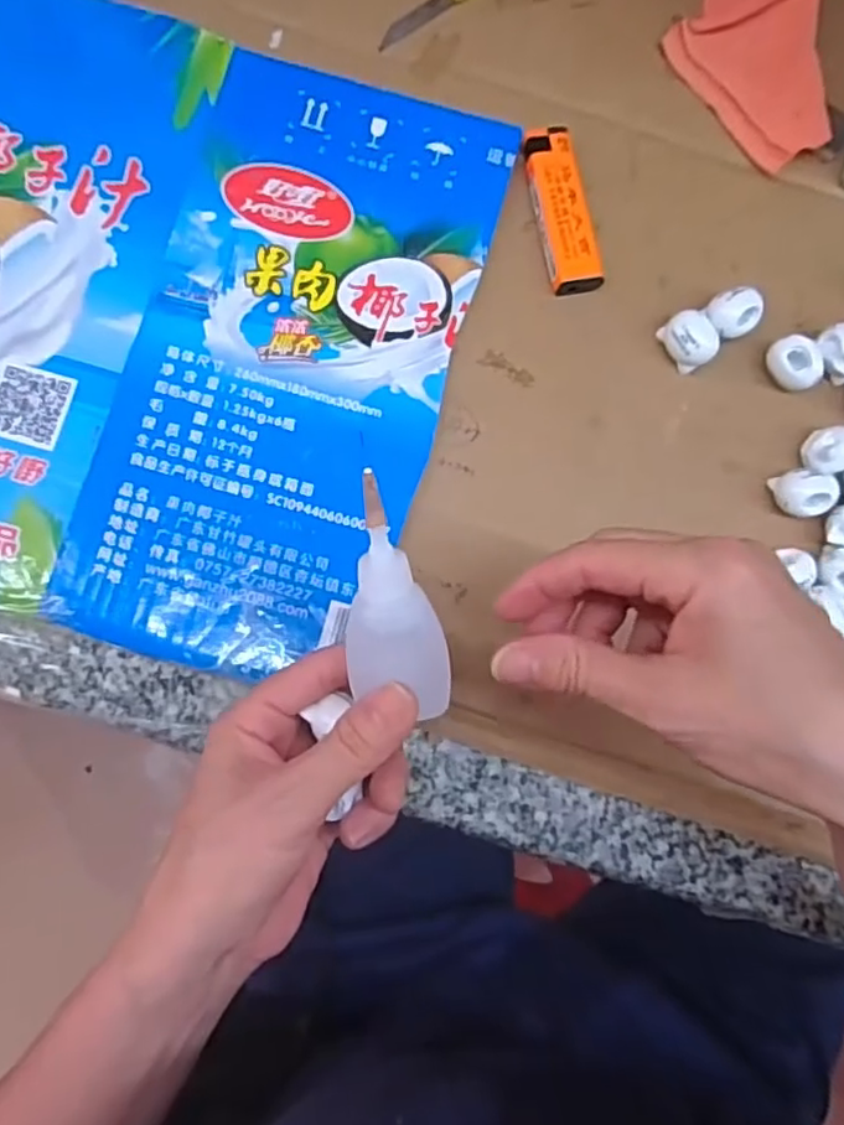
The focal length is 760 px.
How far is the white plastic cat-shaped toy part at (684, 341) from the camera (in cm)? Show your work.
Edges: (673, 315), (707, 363)
Actual size: about 2.8 cm
Size in the image = sqrt((707 - 673)^2 + (363 - 315)^2) = 59 px
Depth = focal length * actual size / size in the image = 760 * 2.8 / 59 = 36.1 cm
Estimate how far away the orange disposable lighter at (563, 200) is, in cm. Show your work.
Edges: (544, 128), (580, 293)
Actual size: about 8.2 cm
Size in the image = sqrt((580 - 544)^2 + (293 - 128)^2) = 169 px
Depth = focal length * actual size / size in the image = 760 * 8.2 / 169 = 36.9 cm
